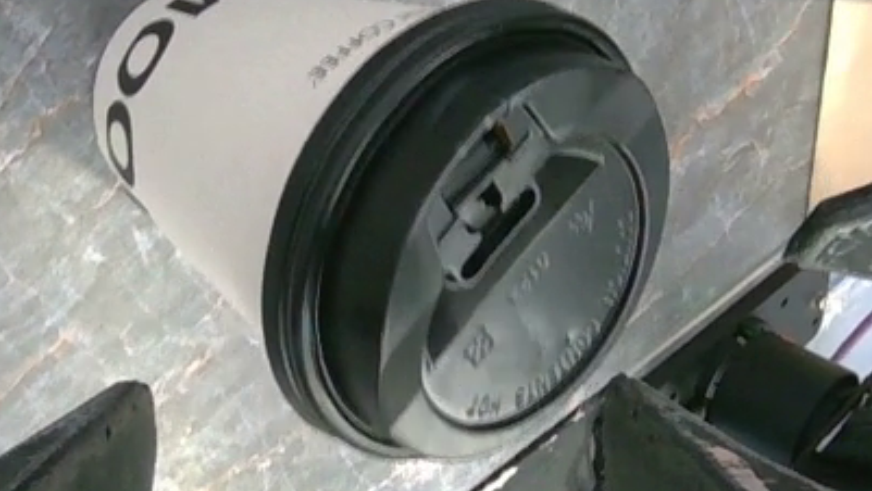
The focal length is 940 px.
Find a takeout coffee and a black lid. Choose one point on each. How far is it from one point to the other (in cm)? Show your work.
Takeout coffee: pixel (388, 159), depth ≈ 14.4 cm
Black lid: pixel (496, 192), depth ≈ 15.8 cm
Difference in the image plane ≈ 1.9 cm
Depth difference = 15.8 − 14.4 = 1.4 cm
Distance = √(difference in the image plane² + depth difference²) = √(1.9² + 1.4²) = 2.4 cm
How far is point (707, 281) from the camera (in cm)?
47.7
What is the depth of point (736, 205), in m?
0.462
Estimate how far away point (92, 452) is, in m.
0.116
